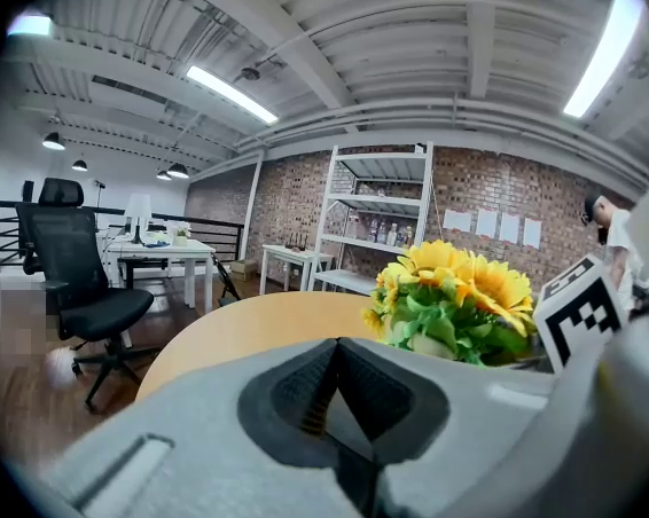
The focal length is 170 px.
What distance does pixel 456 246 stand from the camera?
5.261ft

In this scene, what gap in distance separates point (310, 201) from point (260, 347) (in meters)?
2.586

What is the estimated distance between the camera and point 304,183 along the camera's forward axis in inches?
108.36

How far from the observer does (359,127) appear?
7.160 feet

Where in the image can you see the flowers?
(459, 299)

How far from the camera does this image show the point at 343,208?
2.372 m

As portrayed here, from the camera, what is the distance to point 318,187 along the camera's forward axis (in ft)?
8.550

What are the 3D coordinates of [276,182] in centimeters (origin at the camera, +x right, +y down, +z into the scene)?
(-92.0, -145.0, 310.7)

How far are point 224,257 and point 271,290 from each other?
5.774 ft

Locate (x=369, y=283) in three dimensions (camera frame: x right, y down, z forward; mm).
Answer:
(486, 268, 1809)

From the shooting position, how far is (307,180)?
2.720 metres

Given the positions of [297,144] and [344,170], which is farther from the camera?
[297,144]

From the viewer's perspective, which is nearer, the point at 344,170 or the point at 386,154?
the point at 386,154

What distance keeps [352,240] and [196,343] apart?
145.3cm

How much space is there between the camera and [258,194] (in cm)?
338.9

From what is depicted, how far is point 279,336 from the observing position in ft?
1.401

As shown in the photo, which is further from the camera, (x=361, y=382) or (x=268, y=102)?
(x=268, y=102)

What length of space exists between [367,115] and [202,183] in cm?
547.4

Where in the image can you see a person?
(611,236)
